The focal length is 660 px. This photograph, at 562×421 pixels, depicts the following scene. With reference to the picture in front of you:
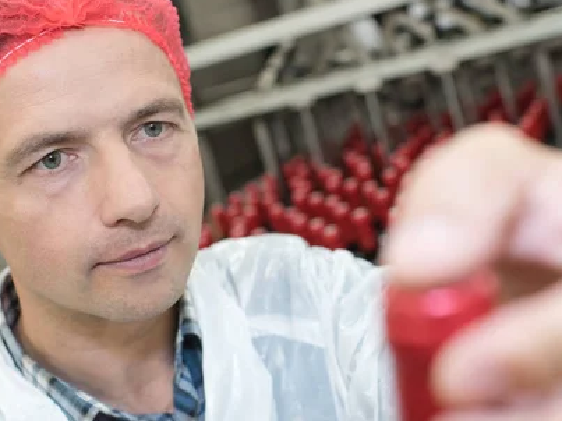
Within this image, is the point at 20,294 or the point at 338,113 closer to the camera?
the point at 20,294

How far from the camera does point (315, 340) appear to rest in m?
1.18

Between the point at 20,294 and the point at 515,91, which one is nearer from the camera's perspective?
the point at 20,294

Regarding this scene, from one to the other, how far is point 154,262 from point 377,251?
1127 millimetres

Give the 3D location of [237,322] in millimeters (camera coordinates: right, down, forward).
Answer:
(-79, 205, 1196)

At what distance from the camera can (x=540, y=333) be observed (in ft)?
1.04

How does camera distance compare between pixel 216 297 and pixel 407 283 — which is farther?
pixel 216 297

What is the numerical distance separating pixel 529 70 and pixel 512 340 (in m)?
3.70

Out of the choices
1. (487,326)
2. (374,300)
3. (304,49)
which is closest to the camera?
(487,326)

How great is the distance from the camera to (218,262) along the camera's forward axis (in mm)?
1335

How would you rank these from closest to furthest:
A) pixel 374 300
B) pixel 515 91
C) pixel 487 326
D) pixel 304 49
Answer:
pixel 487 326, pixel 374 300, pixel 515 91, pixel 304 49

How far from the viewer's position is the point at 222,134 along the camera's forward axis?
4.38m

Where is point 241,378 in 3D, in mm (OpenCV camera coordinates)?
(-67, 288, 1121)

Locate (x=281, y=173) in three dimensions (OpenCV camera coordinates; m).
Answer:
(0.00, -0.16, 2.86)

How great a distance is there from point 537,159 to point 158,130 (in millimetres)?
723

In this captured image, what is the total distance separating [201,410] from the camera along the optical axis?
113 cm

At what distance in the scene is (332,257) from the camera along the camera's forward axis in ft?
4.12

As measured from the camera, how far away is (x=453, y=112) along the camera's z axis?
7.87ft

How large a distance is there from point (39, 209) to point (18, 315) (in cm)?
34

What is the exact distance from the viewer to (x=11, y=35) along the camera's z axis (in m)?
1.02

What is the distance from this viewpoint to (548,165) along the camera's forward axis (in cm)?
44

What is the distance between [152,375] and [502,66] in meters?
1.93

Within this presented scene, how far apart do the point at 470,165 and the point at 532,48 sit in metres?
2.06
